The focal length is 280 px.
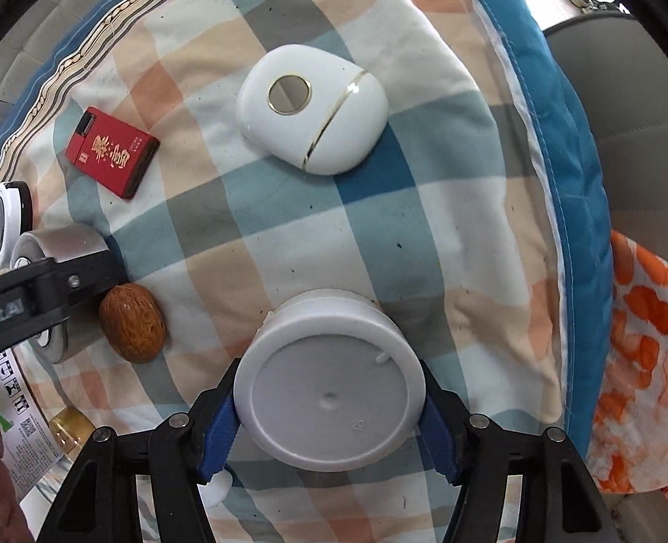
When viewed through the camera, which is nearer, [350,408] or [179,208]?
[350,408]

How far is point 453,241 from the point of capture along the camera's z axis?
0.11 meters

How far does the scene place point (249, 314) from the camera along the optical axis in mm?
129

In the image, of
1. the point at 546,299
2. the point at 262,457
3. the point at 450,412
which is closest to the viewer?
the point at 450,412

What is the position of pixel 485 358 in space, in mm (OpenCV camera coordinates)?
(76, 42, 121)

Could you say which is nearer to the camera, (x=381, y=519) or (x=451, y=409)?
(x=451, y=409)

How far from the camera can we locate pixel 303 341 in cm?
9.0

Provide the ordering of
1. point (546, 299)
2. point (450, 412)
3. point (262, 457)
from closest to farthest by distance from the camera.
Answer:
1. point (450, 412)
2. point (546, 299)
3. point (262, 457)

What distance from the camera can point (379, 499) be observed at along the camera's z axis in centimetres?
13.9

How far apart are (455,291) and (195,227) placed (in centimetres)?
12.4

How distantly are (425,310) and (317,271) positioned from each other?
0.169 feet

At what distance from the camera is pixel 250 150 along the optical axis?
0.11 m

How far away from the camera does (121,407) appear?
139 millimetres

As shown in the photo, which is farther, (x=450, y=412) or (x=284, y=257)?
(x=284, y=257)

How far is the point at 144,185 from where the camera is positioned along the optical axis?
0.392 ft

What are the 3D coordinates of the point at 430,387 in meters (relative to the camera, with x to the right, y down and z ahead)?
(0.036, 0.042, 0.093)

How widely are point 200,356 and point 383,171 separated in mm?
129

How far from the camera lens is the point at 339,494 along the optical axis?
0.14 m

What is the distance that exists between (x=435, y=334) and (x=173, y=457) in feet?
0.38

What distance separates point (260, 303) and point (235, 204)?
0.153 feet

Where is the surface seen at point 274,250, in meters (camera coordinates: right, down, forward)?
(-0.026, -0.009, 0.121)

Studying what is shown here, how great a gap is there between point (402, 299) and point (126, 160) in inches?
6.12

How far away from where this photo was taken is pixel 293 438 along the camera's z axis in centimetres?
9.4
